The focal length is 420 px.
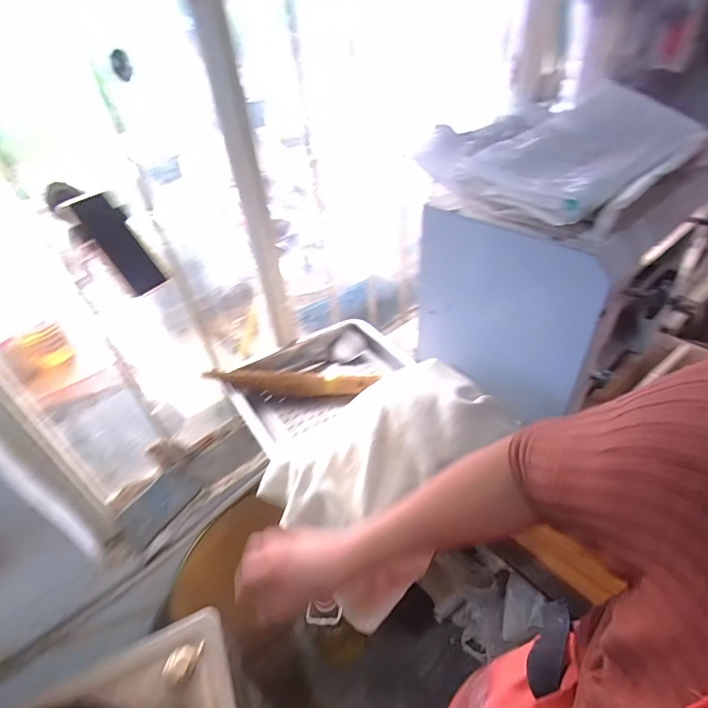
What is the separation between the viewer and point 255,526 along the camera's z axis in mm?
1097

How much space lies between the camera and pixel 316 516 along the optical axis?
0.64m

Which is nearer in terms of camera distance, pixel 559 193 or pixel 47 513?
pixel 559 193

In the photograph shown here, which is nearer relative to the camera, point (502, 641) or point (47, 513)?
point (47, 513)

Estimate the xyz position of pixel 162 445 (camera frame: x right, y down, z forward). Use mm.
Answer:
(-460, 219, 1010)

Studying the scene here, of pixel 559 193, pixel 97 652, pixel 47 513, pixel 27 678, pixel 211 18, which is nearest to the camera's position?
pixel 559 193

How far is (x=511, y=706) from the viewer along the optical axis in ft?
1.30

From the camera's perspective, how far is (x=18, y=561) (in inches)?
31.76

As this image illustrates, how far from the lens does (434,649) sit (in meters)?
1.32

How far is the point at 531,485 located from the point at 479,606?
3.335ft

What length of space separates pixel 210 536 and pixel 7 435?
52.9 cm

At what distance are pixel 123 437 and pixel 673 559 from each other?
3.429 ft

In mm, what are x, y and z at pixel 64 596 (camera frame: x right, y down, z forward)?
(-600, 504, 874)

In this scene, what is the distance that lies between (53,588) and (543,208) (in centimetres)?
114.3

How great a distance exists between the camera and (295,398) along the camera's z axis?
3.241 ft

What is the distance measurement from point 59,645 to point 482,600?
40.15 inches

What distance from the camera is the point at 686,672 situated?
0.598 ft

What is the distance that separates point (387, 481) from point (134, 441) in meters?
0.67

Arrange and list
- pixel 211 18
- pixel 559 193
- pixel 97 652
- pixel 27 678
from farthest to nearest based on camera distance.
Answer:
pixel 97 652 → pixel 27 678 → pixel 211 18 → pixel 559 193

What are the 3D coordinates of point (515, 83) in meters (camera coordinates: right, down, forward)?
(0.839, -1.407, 2.189)

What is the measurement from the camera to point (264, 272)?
1.02 metres

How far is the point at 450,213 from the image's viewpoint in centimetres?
71.9

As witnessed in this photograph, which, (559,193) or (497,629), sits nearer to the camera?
(559,193)
